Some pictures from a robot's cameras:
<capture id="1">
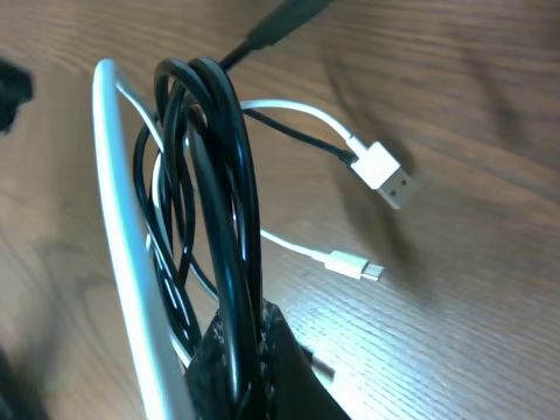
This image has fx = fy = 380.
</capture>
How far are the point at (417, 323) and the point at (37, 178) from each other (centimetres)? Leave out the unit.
46.9
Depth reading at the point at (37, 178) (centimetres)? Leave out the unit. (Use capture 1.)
46.0
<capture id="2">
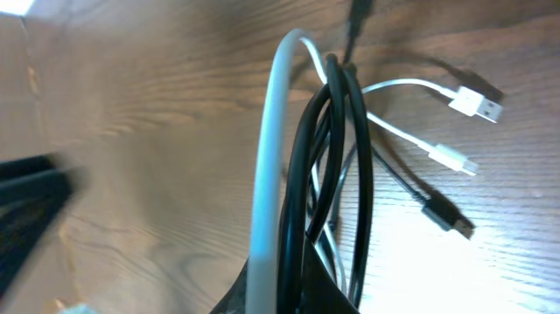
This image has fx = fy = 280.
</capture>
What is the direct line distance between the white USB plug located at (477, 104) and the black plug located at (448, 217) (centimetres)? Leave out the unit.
7.9
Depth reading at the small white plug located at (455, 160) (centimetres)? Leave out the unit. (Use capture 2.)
19.0
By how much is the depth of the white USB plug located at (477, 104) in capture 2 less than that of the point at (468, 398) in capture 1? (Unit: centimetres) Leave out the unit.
4.0
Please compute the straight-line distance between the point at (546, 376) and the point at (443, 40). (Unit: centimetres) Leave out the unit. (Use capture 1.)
19.6
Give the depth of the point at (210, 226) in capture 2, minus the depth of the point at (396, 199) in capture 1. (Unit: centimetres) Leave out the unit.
12.3
